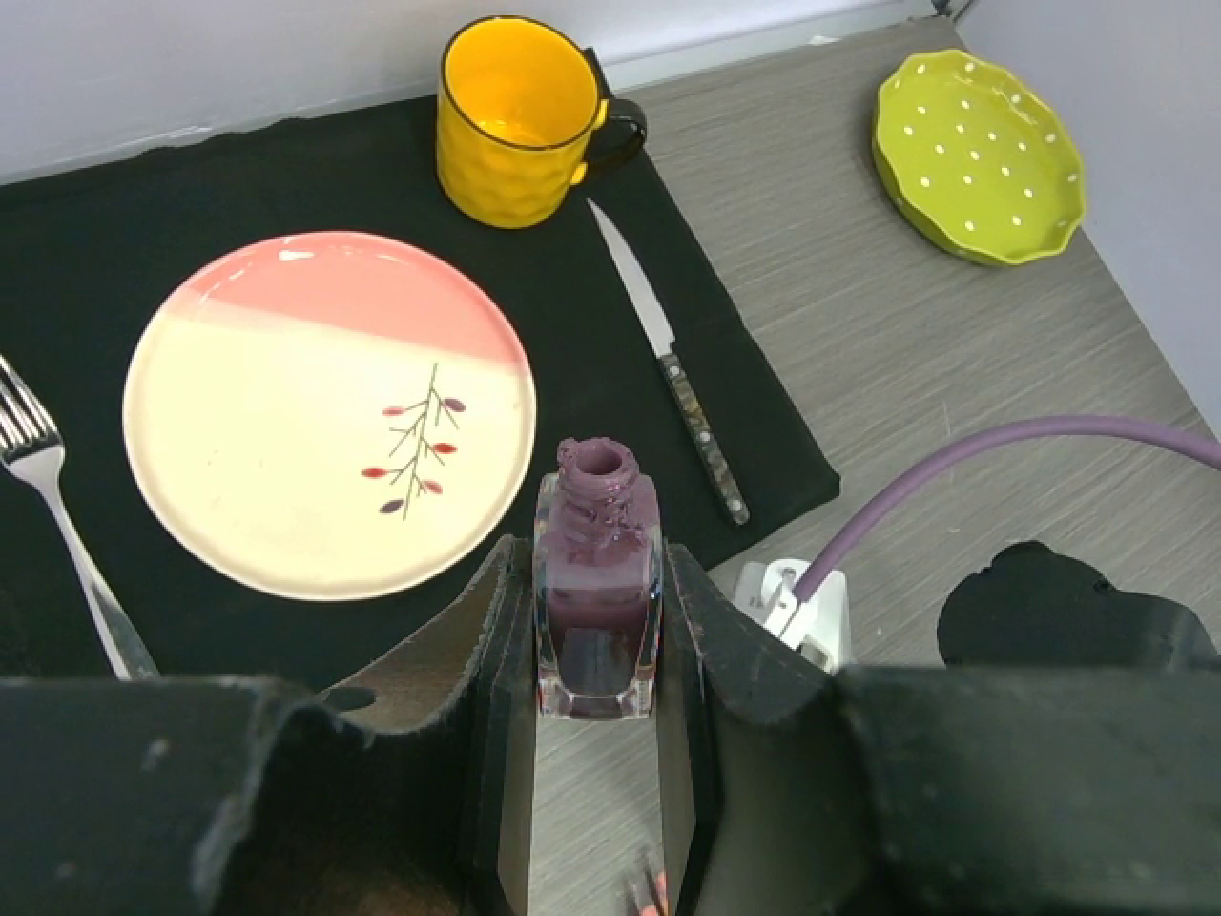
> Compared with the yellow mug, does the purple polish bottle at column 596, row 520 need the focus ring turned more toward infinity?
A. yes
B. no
B.
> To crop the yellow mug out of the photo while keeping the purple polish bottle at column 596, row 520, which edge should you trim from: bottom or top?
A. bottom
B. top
B.
